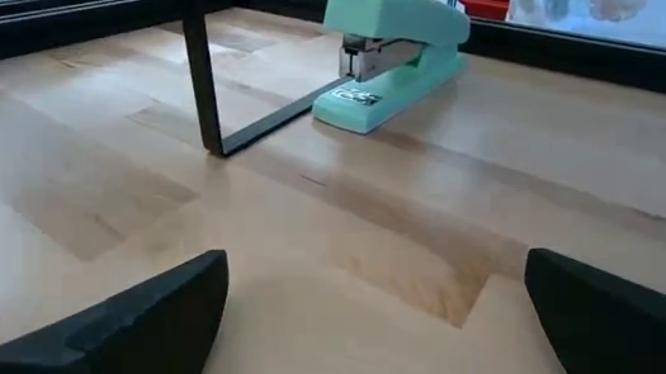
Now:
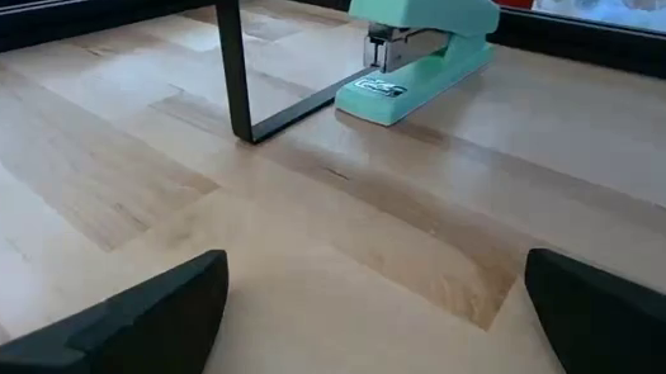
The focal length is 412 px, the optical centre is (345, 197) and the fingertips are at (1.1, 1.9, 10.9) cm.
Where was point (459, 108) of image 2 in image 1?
[434, 116]
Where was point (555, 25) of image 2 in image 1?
[525, 36]
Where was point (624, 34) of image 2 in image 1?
[592, 44]
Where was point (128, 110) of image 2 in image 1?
[103, 122]
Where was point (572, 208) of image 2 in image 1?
[548, 210]
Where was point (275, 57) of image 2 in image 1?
[254, 68]
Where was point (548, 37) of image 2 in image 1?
[519, 47]
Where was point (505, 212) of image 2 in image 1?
[484, 216]
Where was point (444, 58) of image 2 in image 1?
[418, 68]
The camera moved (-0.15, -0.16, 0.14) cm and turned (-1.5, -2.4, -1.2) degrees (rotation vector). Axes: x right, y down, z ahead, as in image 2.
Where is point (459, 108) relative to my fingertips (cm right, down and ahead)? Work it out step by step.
Same point in image 1: (434, 116)
Lens distortion: small
With the camera's turn undone = (434, 116) rotated by (1.5, 2.4, 1.2) degrees = (455, 106)
Parallax in x = 455 − 459 = -4 px, too small to triangulate
Estimated depth ≈ 21.3 cm
Right of the camera = (x − centre x) × depth ÷ focal length = (459 − 345) × 21.3 ÷ 412 = 5.9 cm
Down from the camera = (y − centre y) × depth ÷ focal length = (108 − 197) × 21.3 ÷ 412 = -4.6 cm
From the fingertips = (right, down, depth) − fingertips = (5.9, -4.6, 21.3) − (1.1, 1.9, 10.9) = (4.8, -6.5, 10.4) cm
Would closing now pinch that exact spot? no
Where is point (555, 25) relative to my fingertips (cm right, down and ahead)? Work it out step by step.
Same point in image 1: (525, 36)
Lens distortion: small
With the camera's turn undone = (525, 36) rotated by (1.5, 2.4, 1.2) degrees = (552, 24)
Parallax in x = 552 − 555 = -3 px, too small to triangulate
Estimated depth ≈ 27.9 cm
Right of the camera ≈ 14.4 cm
Down from the camera ≈ -11.8 cm
From the fingertips = (right, down, depth) − fingertips = (14.4, -11.8, 27.9) − (1.1, 1.9, 10.9) = (13.3, -13.7, 17.0) cm
Would closing now pinch that exact spot? no
